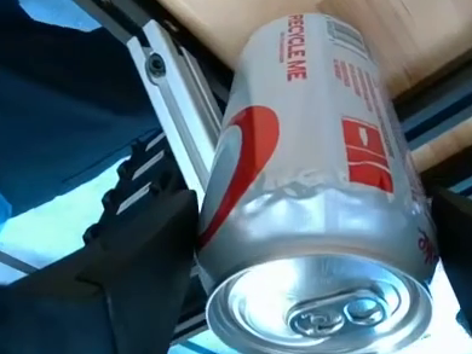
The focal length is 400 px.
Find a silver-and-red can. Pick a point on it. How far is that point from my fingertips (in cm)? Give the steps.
Where the fingertips would meet: pixel (323, 210), depth ≈ 10.9 cm
Silver-and-red can: pixel (310, 175), depth ≈ 8.5 cm
Ahead = object depth − fingertip depth = 8.5 − 10.9 = -2.4 cm
Right of the fingertips ≈ -0.5 cm
Down from the fingertips ≈ -1.2 cm
Total distance = √(ahead² + right² + down²) = √((-2.4)² + (-0.5)² + (-1.2)²) = 2.7 cm
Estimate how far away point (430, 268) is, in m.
0.088
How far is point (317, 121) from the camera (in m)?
0.098
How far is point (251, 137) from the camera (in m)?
0.101
